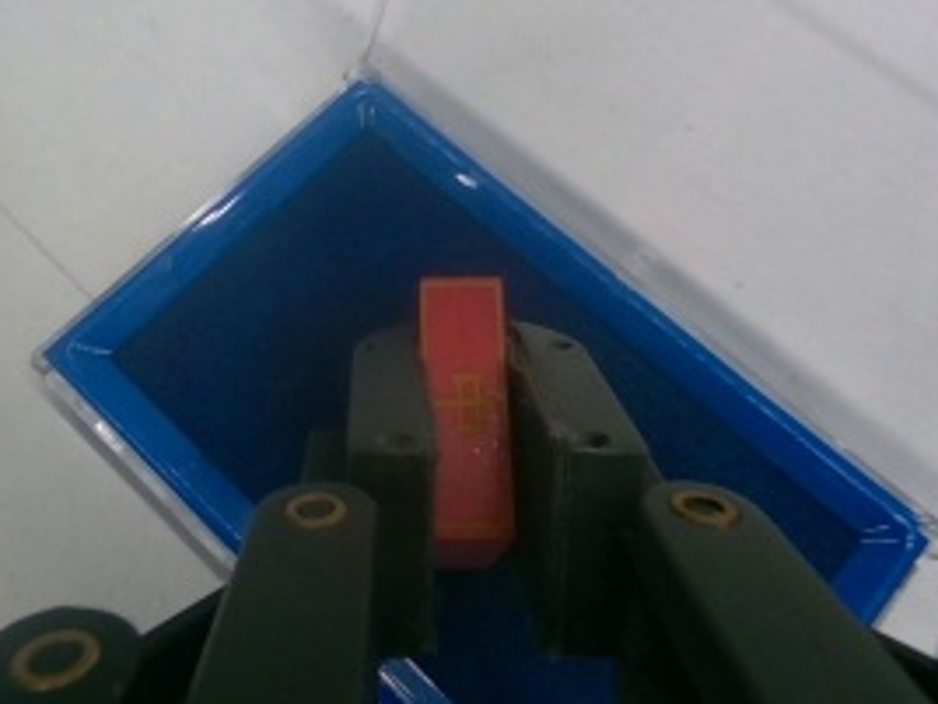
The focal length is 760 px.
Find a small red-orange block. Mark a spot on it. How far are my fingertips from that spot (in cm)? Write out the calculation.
Where the fingertips would meet: at (454, 390), depth ≈ 11.2 cm
Small red-orange block: at (463, 404), depth ≈ 9.4 cm
Forward = object depth − fingertip depth = 9.4 − 11.2 = -1.8 cm
Right of the fingertips ≈ 0.0 cm
Down from the fingertips ≈ 0.1 cm
Total distance = √(forward² + right² + down²) = √((-1.8)² + 0.0² + 0.1²) = 1.8 cm
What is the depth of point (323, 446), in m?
0.086
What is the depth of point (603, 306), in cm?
14.0
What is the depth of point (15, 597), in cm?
13.5
